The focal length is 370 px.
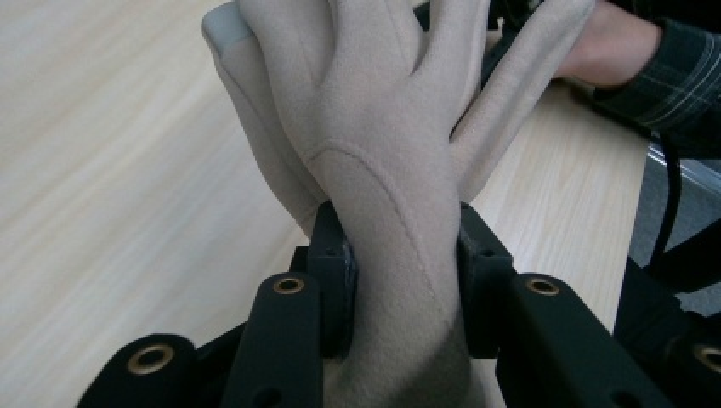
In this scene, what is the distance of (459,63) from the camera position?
0.11 m

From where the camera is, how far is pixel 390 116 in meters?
0.09

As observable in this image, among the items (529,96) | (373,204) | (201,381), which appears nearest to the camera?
(201,381)

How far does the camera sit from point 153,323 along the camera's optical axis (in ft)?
0.69

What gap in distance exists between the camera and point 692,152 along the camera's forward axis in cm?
34.8

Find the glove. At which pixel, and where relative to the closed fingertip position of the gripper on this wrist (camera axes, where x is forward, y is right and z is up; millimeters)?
(374, 128), offset (-23, -6, 26)

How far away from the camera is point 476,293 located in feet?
0.26

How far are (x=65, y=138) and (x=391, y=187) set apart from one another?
0.852ft

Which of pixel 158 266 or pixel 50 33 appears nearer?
pixel 158 266

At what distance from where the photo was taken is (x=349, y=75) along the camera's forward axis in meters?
0.10

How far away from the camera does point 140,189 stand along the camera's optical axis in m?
0.24

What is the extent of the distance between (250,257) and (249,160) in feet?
0.23

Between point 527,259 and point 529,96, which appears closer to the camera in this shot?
point 529,96

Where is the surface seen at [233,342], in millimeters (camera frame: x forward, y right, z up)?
(70, -24, -26)

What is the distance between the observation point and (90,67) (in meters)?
0.27

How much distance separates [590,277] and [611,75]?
16.4 cm

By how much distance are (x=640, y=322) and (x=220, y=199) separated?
1.520 feet

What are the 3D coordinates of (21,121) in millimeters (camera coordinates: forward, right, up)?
(241, -223, 55)
